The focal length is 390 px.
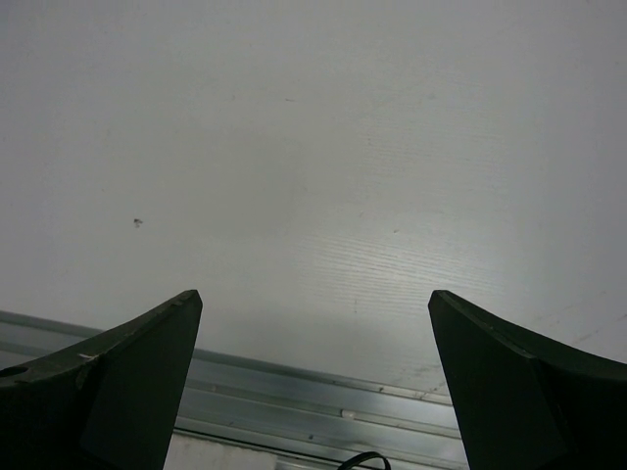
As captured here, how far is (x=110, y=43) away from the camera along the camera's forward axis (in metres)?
0.433

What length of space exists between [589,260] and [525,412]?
0.355 meters

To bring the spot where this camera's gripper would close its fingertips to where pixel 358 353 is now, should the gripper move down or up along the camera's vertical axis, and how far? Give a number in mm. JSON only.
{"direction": "down", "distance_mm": 87}

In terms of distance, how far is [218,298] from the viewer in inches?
15.07

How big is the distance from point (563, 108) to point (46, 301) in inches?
22.32

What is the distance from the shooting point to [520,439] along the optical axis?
0.084 meters

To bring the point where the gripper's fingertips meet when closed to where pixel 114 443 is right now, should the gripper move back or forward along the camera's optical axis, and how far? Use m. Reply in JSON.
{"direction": "back", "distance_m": 0.061}

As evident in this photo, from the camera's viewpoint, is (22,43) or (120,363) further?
(22,43)

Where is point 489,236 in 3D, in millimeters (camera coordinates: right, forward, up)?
(166, 374, 1)

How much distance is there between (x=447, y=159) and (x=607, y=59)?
19.8 cm

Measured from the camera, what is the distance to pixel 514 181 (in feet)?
1.246

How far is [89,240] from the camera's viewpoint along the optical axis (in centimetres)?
40.0

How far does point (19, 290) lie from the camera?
1.306ft

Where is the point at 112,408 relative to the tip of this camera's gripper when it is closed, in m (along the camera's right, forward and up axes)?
(-0.045, -0.062, -0.015)

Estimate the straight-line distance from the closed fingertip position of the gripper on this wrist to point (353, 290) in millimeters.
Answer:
231

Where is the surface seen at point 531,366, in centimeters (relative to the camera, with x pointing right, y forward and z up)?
(4.4, 7.8, -2.7)

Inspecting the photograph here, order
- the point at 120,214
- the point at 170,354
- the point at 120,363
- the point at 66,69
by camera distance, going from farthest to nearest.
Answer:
the point at 66,69
the point at 120,214
the point at 170,354
the point at 120,363

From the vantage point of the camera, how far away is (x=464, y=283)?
369mm

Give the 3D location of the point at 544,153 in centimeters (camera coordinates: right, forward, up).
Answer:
(22.6, 38.2, 8.5)

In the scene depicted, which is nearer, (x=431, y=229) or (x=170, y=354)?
(x=170, y=354)

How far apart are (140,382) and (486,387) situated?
9.0 cm

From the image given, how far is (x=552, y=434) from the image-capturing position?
0.238 feet

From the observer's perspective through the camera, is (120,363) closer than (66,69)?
Yes

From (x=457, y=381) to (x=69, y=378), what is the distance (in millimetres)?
106

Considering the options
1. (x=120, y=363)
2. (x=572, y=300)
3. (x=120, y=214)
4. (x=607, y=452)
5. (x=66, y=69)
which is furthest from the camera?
(x=66, y=69)

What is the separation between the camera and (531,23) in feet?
1.325

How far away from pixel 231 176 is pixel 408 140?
185 millimetres
